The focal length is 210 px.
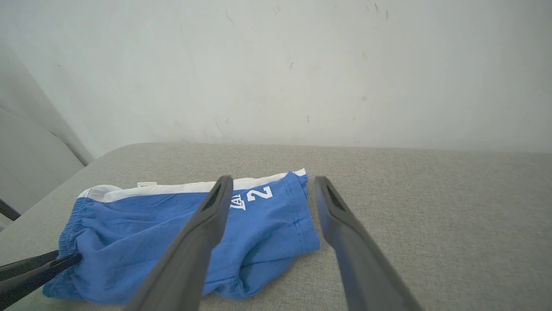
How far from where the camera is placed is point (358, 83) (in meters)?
0.438

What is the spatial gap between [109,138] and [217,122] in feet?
1.697

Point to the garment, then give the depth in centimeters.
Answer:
(116, 224), 24.5 centimeters

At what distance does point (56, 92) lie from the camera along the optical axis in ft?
2.412

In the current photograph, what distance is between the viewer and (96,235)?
0.764ft

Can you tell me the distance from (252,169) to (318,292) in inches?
8.29

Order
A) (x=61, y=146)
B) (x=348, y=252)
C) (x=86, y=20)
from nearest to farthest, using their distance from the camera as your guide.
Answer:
(x=348, y=252)
(x=86, y=20)
(x=61, y=146)

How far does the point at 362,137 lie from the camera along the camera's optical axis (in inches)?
20.04

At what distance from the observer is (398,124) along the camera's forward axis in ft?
1.527

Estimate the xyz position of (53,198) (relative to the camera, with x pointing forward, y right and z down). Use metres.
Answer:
(0.400, -0.434, 0.085)

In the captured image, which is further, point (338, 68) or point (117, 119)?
point (117, 119)

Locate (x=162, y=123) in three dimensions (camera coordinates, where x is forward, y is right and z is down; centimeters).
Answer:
(67.6, -35.7, -9.8)

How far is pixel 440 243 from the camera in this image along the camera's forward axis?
0.206 m

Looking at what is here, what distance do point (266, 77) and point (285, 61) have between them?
0.059 meters

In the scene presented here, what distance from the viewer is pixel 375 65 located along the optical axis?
409mm

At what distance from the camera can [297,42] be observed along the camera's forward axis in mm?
424

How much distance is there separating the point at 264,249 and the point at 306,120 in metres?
0.377

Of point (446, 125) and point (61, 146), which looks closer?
point (446, 125)
